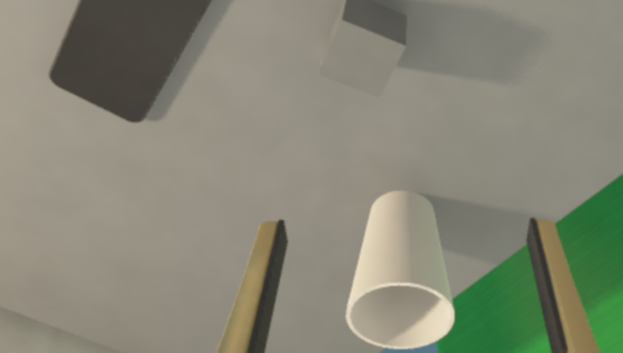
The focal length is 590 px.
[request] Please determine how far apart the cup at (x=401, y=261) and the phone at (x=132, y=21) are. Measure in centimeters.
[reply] 25.5 cm
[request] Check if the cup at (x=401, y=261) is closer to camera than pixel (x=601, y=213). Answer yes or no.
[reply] yes
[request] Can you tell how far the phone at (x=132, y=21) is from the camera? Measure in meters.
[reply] 0.424 m
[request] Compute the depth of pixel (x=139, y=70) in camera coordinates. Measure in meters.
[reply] 0.451 m
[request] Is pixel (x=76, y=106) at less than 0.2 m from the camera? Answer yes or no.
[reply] no
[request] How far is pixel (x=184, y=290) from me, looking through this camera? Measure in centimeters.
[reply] 63.5 cm
